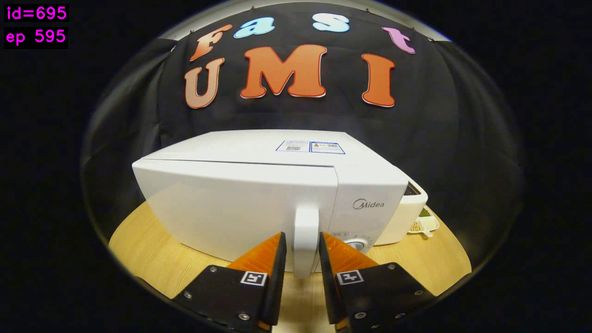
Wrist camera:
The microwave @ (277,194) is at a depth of 124 mm.
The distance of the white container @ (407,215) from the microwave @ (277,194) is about 261 mm.
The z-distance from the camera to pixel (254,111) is 563 mm.
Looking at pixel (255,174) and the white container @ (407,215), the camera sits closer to pixel (255,174).
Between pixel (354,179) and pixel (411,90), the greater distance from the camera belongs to pixel (411,90).
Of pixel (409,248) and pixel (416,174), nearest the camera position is pixel (409,248).
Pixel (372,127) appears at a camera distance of 545 mm.
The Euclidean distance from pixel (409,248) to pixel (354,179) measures 341 mm.
